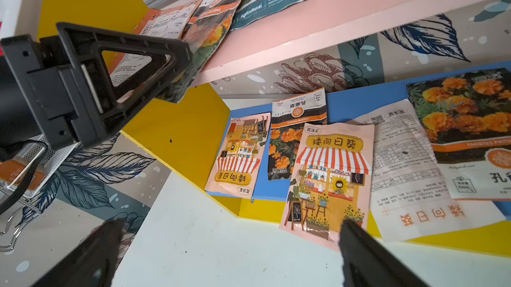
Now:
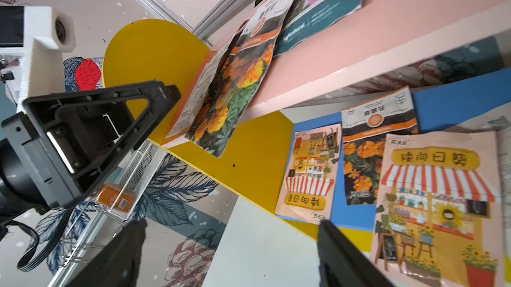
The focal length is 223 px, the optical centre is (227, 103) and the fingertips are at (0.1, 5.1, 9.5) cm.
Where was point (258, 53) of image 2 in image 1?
[217, 21]
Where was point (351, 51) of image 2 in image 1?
[297, 30]
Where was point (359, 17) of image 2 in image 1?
[305, 6]
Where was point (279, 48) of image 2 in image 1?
[236, 23]
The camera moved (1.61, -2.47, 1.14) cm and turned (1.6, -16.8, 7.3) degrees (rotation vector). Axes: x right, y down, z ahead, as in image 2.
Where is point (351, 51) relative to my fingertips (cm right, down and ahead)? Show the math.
Same point in image 1: (297, 30)
Lens distortion: small
Without the rotation = (297, 30) rotated by (-1.6, 16.8, -7.3) degrees = (366, 13)
Disparity in y = 13 - 51 = -38 px
Pixels from centre = 13 - 103 = -90 px
Depth = (focal length · move down - pixels from centre · move ahead) / disparity = (223 · (-2.47) - (-90) · 1.14) / (-38) = (-550.81 - (-102.6)) / (-38) = -448.21 / (-38) = 11.8 cm
Right of the camera ≈ 6.6 cm
Down from the camera ≈ -2.6 cm
From the fingertips = (right, down, depth) - fingertips = (6.6, -2.6, 11.8) - (0.1, 5.1, 9.5) = (6.5, -7.7, 2.3) cm
Is that point where the fingertips would close? no
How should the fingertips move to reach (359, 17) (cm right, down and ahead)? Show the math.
Same point in image 1: (305, 6)
Lens distortion: small
Without the rotation = (305, 6) rotated by (-1.6, 16.8, -7.3) degrees = (372, -16)
Disparity in y = -16 - 17 = -33 px
Pixels from centre = -16 - 103 = -119 px
Depth = (focal length · move down - pixels from centre · move ahead) / disparity = (223 · (-2.47) - (-119) · 1.14) / (-33) = (-550.81 - (-135.66)) / (-33) = -415.15 / (-33) = 12.6 cm
Right of the camera ≈ 7.5 cm
Down from the camera ≈ -4.6 cm
From the fingertips = (right, down, depth) - fingertips = (7.5, -4.6, 12.6) - (0.1, 5.1, 9.5) = (7.4, -9.7, 3.1) cm
Is that point where the fingertips would close? no
